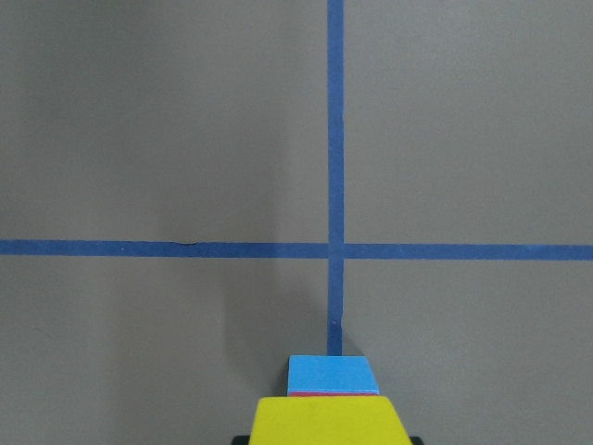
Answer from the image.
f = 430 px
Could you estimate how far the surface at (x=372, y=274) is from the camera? 27.7 cm from the camera.
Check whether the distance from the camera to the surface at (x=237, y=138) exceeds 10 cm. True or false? true
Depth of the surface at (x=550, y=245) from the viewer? About 27.4 cm.
